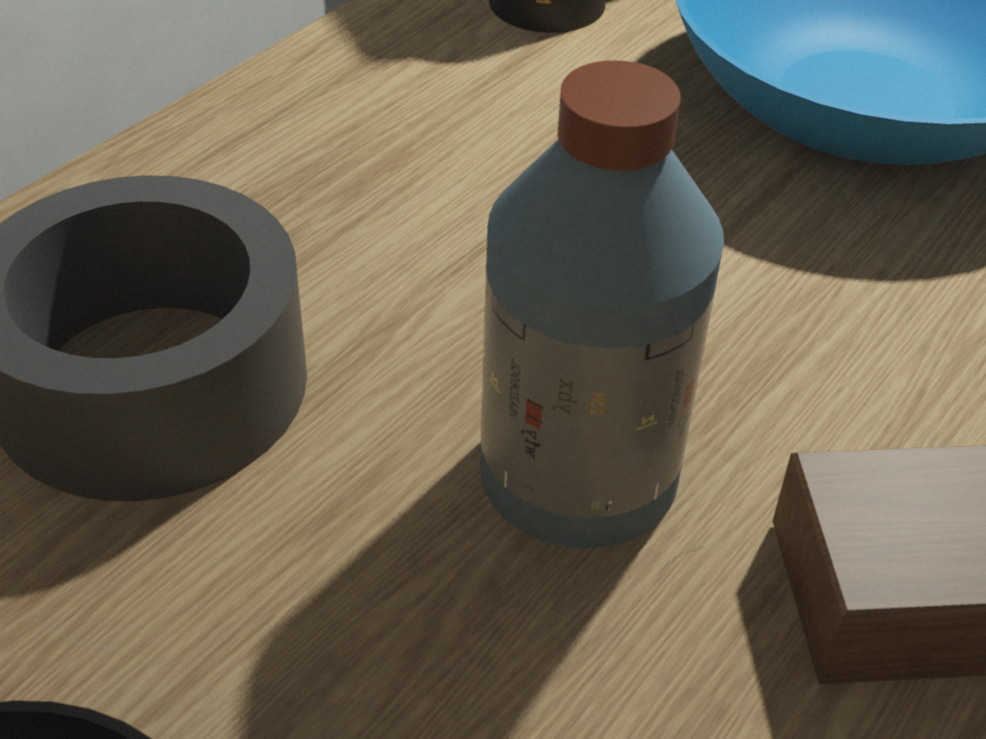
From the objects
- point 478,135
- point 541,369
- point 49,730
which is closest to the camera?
point 49,730

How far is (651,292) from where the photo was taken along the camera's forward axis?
0.345 m

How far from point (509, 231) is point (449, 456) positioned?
10.7 cm

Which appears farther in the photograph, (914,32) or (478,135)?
(914,32)

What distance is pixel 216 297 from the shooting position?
0.476 metres

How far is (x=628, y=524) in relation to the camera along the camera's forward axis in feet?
1.343

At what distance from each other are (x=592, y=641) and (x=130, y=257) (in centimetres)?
20.9

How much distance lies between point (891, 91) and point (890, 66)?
0.021 metres

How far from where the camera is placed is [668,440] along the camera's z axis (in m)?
0.391

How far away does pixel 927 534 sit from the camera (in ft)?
1.232

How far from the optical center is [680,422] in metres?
0.392

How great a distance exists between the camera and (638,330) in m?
0.350

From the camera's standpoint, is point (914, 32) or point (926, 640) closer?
point (926, 640)

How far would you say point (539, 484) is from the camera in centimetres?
39.7

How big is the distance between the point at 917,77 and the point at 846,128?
118 mm

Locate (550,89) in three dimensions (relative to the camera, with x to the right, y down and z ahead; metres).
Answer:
(0.026, -0.124, 0.595)

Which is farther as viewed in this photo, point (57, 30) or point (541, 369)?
point (57, 30)

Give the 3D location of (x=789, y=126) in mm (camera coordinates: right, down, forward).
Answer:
(116, -95, 527)

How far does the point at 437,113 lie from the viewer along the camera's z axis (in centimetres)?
57.9

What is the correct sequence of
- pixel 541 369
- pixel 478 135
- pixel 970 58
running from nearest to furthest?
pixel 541 369 → pixel 478 135 → pixel 970 58

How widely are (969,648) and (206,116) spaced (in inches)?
14.66

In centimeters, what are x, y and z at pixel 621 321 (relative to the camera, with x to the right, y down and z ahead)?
(3.3, -1.2, 34.7)

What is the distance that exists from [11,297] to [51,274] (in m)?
0.025
